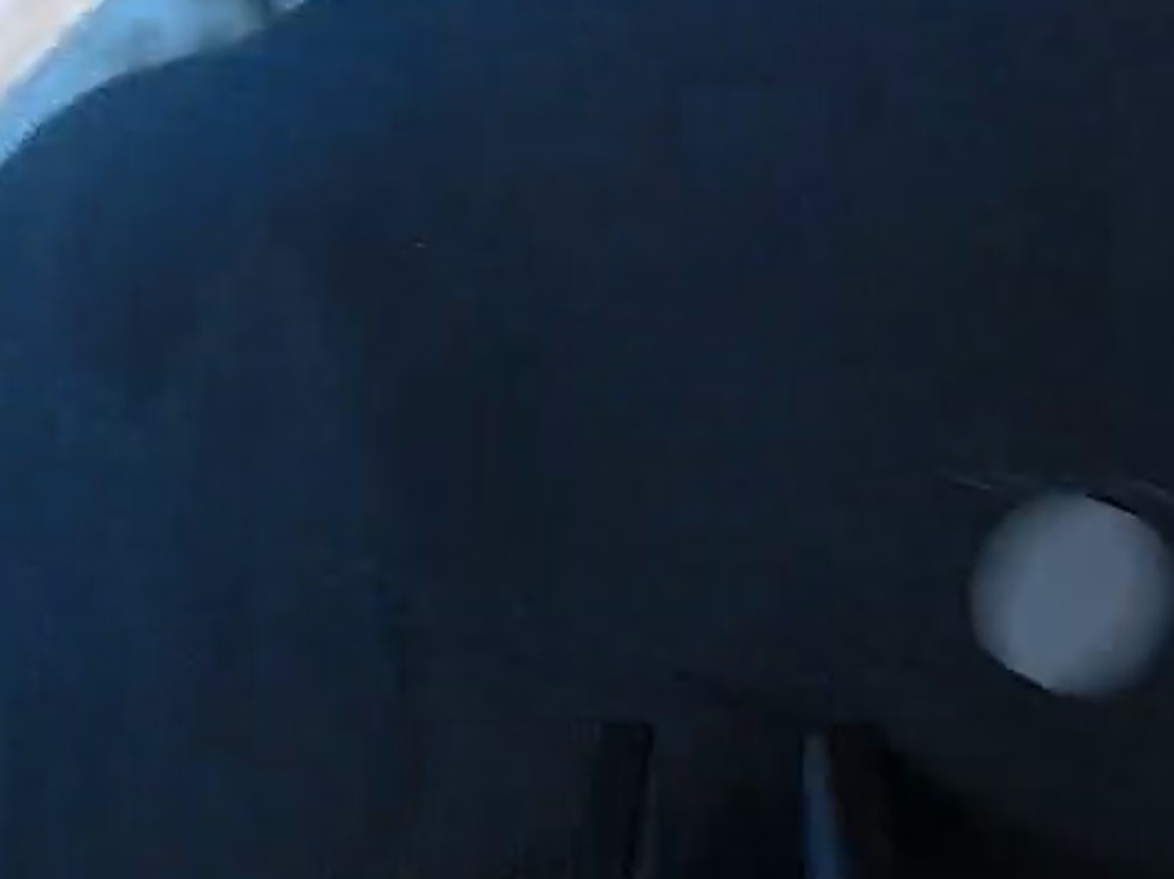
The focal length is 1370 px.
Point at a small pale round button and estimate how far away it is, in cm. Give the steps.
Position in the image: (1071, 592)
Endpoints: (1033, 687), (1114, 506)
Size in the image = √((1114 - 1033)² + (687 - 506)²) = 198 px
Actual size ≈ 1.8 cm
Depth = focal length × actual size / size in the image = 1370 × 1.8 / 198 = 12.5 cm
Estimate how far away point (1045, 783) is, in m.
0.12
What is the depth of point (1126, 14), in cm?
13.5
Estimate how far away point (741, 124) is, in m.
0.16
